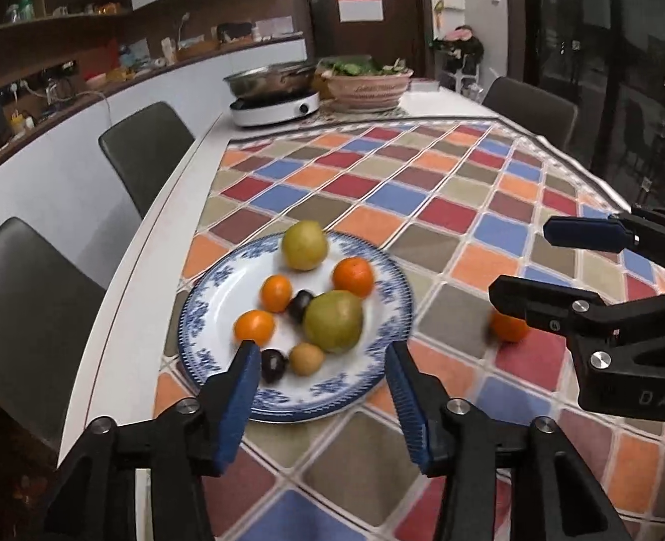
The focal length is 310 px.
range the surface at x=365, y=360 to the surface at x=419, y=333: 6 centimeters
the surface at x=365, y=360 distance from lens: 23 centimeters
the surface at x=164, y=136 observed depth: 77 centimeters
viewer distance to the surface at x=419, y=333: 25 centimeters
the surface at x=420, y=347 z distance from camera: 24 centimeters
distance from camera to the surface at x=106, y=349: 26 centimeters
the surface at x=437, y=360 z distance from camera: 23 centimeters
